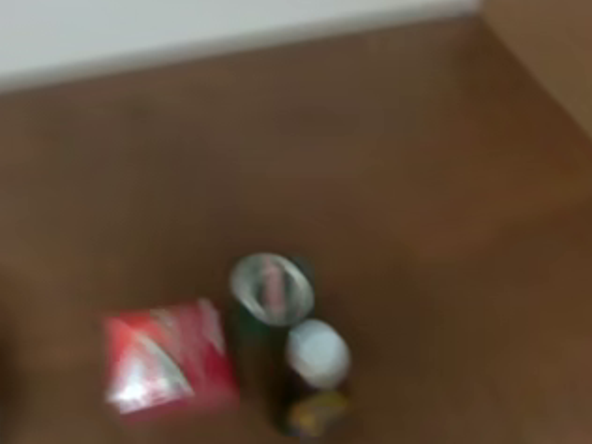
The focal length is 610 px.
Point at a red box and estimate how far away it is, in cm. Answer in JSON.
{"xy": [169, 358], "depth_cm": 44.0}
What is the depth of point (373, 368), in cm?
47.8
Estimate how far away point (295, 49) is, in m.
0.718
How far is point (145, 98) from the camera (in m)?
0.653
